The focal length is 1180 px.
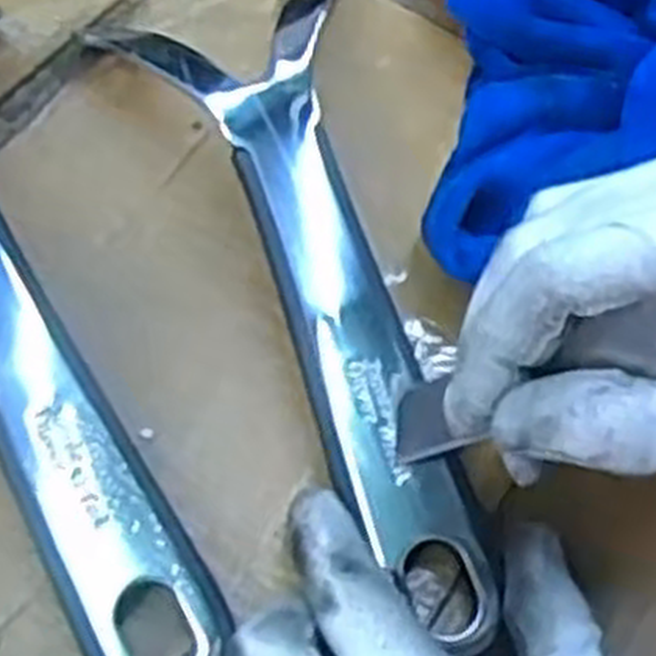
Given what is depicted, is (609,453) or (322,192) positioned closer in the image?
(609,453)

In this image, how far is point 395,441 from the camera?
31.2cm

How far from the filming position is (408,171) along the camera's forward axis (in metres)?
0.369

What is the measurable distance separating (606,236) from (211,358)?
0.131 meters

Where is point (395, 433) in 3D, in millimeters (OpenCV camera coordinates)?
(18, 28, 312)

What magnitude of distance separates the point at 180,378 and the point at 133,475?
4.1cm

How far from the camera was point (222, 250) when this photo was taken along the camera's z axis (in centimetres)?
35.7

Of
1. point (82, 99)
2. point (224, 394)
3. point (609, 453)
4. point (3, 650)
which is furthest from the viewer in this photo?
point (82, 99)

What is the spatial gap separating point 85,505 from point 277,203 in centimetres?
9.8

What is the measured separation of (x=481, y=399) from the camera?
27.2 centimetres

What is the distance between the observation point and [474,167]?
335mm

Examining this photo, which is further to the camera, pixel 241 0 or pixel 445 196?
pixel 241 0

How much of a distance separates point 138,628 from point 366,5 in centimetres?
21.5

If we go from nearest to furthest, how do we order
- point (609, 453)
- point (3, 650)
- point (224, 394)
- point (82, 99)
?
point (609, 453), point (3, 650), point (224, 394), point (82, 99)

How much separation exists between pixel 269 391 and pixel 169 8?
0.139m

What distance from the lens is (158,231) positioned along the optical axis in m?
0.355

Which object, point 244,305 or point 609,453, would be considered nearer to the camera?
point 609,453

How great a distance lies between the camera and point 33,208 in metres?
0.352

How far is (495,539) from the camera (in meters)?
0.310

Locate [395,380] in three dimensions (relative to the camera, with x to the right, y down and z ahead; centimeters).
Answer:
(1.8, 1.4, 31.6)

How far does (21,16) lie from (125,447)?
162 mm

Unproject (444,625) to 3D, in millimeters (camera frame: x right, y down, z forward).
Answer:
(30, 78, 313)

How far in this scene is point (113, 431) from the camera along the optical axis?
310 millimetres
